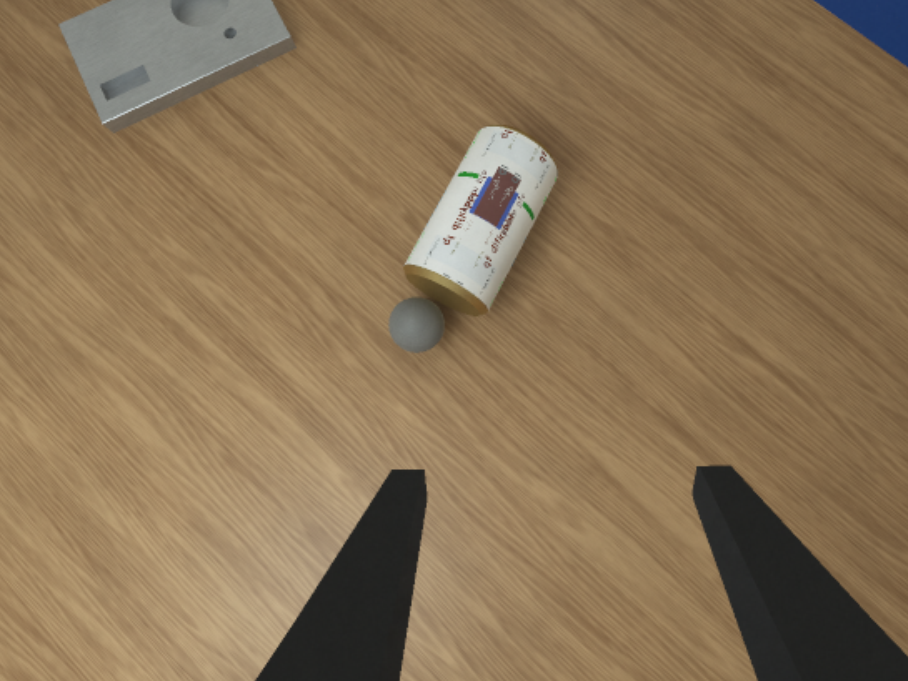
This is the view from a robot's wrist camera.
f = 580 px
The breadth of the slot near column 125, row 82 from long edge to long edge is 0.016 m.
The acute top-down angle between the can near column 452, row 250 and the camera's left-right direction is 63°.
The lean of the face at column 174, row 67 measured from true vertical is 90°.
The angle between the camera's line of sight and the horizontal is 77°.
